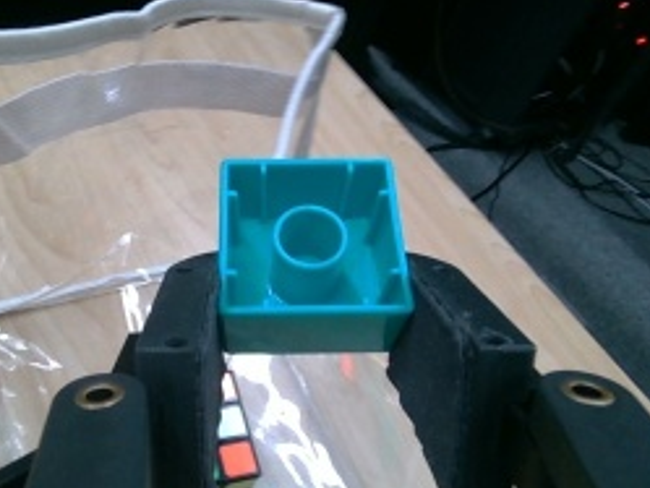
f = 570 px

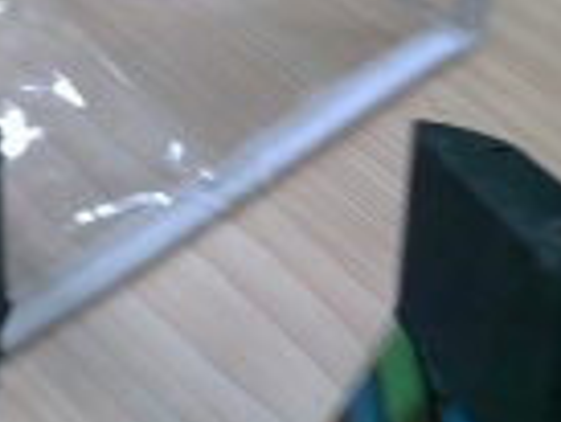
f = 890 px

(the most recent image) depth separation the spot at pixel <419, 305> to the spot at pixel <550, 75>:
18 centimeters
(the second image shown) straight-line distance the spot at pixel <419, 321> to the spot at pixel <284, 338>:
11 centimeters
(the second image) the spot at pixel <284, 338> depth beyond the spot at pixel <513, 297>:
13 centimeters
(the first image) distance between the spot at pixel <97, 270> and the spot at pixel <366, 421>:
20 centimeters
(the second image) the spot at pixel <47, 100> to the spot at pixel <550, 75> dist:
15 centimeters
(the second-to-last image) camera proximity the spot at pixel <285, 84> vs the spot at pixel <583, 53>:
the spot at pixel <285, 84>
